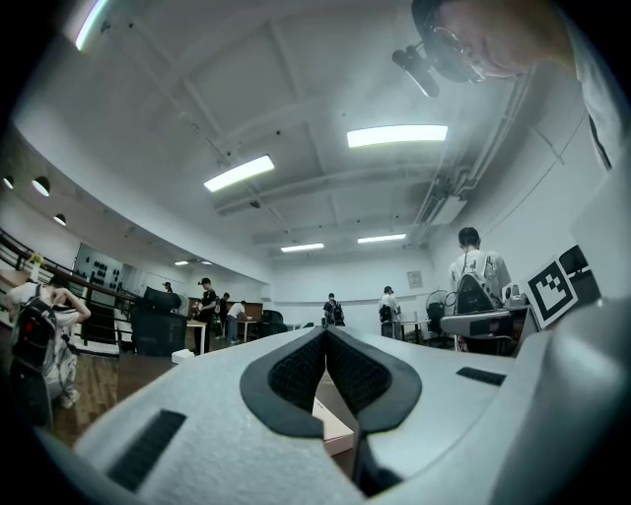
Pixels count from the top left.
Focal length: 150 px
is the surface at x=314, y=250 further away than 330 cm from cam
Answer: yes
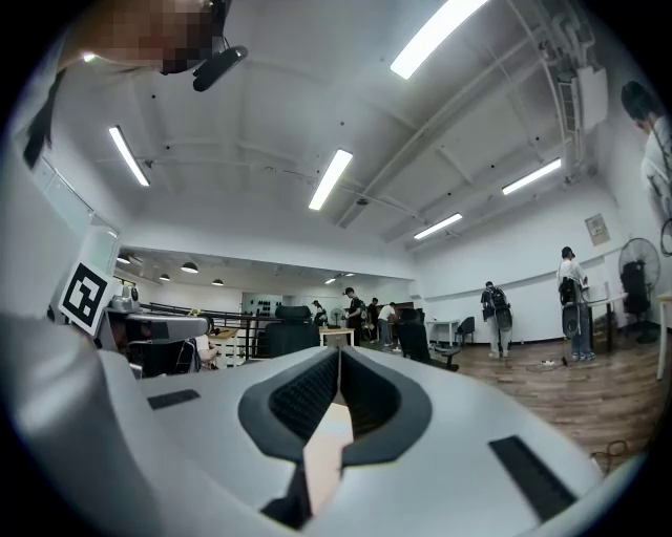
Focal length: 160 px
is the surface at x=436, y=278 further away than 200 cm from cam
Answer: yes
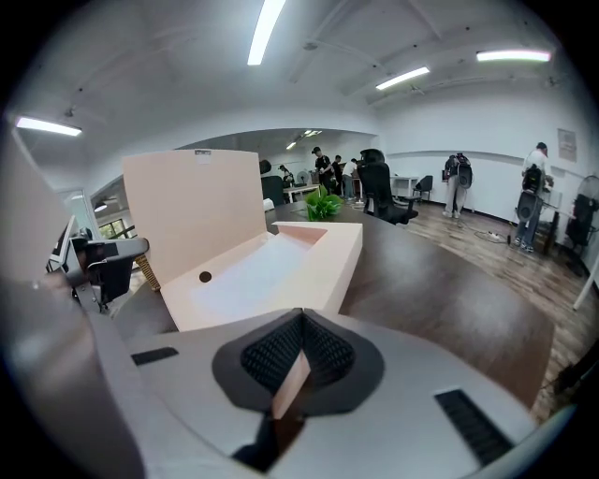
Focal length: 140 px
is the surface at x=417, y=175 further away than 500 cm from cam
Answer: no
